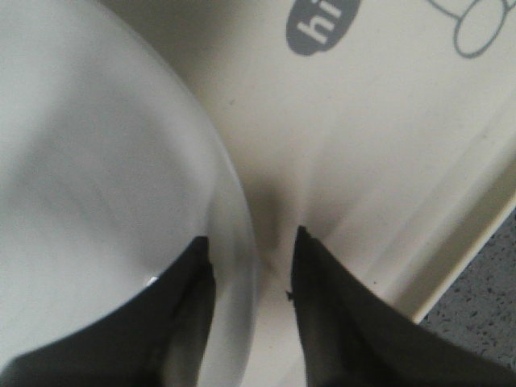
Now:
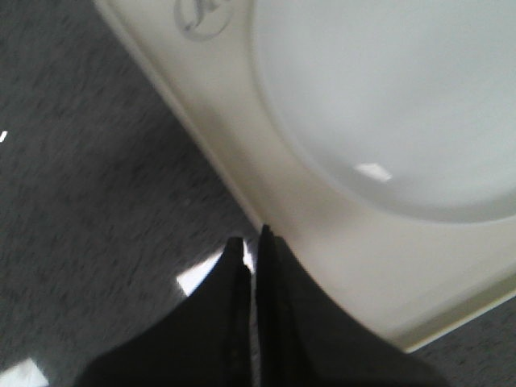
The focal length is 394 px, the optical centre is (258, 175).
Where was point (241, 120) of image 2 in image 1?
out of view
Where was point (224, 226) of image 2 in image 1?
out of view
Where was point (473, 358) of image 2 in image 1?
out of view
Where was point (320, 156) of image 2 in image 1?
out of view
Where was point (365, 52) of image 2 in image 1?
out of view
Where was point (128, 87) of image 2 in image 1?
out of view
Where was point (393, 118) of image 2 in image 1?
out of view
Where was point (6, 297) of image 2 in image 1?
out of view
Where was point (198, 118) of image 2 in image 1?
out of view
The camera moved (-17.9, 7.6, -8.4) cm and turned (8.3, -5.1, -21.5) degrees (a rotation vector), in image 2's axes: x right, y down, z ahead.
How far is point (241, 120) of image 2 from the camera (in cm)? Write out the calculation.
In image 1: out of view, so can't triangulate
Depth ~ 21.2 cm
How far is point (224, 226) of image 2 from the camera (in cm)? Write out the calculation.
In image 1: out of view, so can't triangulate
Depth ~ 21.6 cm
